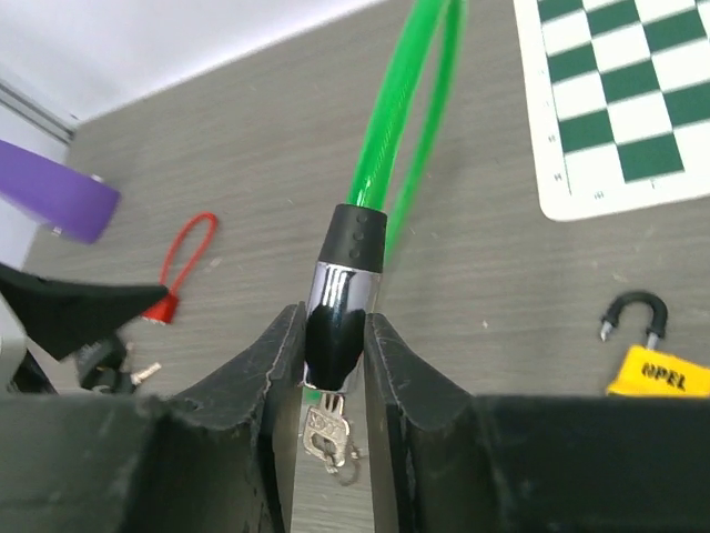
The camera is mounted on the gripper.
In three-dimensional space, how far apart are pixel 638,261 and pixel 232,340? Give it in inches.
Around 14 inches

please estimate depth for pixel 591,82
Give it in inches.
Around 16 inches

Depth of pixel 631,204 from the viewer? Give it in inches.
Around 14 inches

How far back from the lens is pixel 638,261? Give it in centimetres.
Around 33 centimetres

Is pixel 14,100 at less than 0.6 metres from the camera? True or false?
False

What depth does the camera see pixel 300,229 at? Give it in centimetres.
Around 49 centimetres

